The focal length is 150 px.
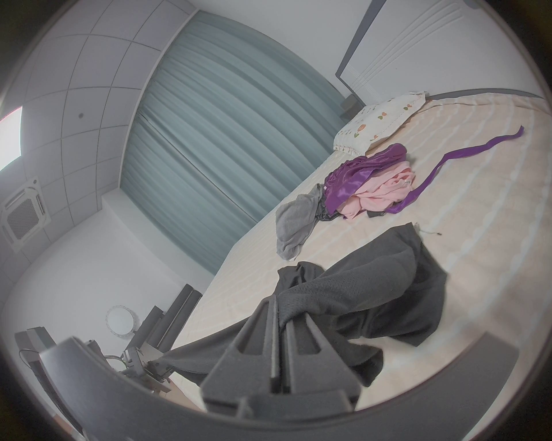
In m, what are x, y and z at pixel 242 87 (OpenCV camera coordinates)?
(-0.339, -1.376, 1.193)

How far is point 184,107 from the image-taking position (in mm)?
1336

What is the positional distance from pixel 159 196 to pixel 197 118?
54.95 inches

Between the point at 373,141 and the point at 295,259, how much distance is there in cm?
57.3

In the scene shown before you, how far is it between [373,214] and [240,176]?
5.234 feet

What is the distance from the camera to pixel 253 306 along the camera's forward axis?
450mm

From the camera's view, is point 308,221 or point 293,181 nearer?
point 308,221

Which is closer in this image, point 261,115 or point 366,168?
point 366,168

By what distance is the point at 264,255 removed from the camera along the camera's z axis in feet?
2.357

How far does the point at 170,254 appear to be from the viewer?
7.590ft

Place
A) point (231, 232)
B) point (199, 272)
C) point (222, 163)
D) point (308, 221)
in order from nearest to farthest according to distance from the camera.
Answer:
point (308, 221), point (222, 163), point (231, 232), point (199, 272)

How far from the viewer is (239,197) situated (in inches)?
71.68

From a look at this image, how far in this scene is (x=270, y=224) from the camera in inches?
42.17

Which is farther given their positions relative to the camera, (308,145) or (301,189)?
(308,145)

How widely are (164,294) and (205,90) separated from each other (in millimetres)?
3135

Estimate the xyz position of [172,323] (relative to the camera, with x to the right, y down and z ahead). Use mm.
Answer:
(-1571, 1561, 1694)

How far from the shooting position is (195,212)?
2050 mm

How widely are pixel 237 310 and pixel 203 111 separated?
1919mm

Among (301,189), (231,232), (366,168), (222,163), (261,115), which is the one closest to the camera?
(366,168)

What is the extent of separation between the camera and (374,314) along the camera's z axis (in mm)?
146

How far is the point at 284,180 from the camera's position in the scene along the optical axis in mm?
1628

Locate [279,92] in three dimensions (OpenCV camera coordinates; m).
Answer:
(0.036, -1.271, 1.191)

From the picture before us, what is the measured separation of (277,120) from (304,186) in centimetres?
80.6
